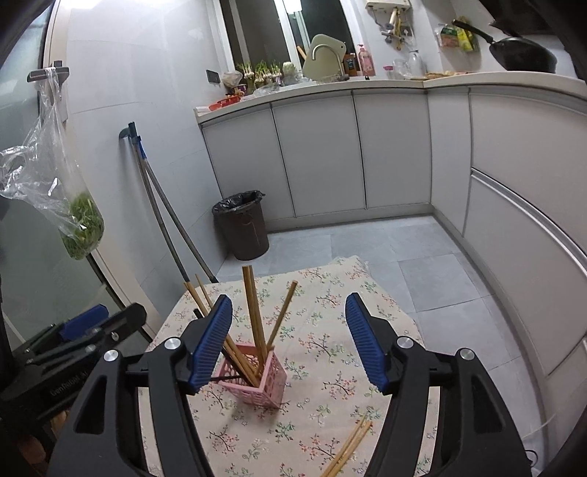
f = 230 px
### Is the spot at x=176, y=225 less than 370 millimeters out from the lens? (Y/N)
N

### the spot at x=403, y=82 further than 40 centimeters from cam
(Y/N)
Y

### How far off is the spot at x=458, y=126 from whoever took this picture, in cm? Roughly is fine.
65 centimeters

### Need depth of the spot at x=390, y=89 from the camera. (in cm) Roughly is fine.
85 centimeters

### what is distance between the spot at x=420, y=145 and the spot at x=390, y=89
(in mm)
337 millimeters

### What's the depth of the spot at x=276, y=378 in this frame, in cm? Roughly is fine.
30 centimeters

